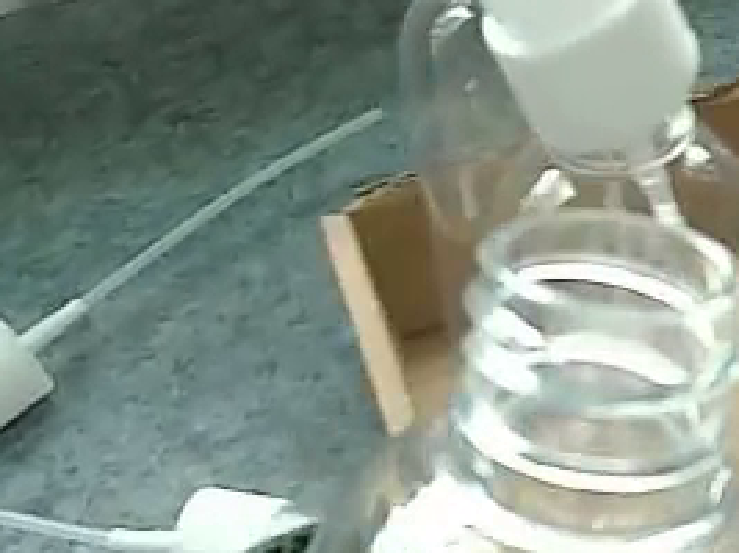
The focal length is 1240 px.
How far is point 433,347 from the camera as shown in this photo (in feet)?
0.953

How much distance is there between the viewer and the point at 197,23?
0.428 metres

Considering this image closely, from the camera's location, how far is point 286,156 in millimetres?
337

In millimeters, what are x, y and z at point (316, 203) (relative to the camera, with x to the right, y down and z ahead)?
(-14, -20, 344)

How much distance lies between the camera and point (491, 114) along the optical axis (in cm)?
21.4

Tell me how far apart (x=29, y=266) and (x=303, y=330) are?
0.279 ft

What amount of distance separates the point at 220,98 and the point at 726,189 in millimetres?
245

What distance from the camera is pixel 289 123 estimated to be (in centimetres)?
37.6

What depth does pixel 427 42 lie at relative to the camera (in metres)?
0.222

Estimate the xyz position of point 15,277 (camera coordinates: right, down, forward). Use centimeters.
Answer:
(-9.2, 0.1, 34.4)

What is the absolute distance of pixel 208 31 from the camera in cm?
42.2

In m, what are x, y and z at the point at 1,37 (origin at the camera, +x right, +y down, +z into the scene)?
(-0.123, -0.081, 0.443)

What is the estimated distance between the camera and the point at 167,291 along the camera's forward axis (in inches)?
12.92

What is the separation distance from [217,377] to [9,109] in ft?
0.502

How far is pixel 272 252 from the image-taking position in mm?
332

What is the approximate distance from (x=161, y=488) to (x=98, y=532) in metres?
0.017
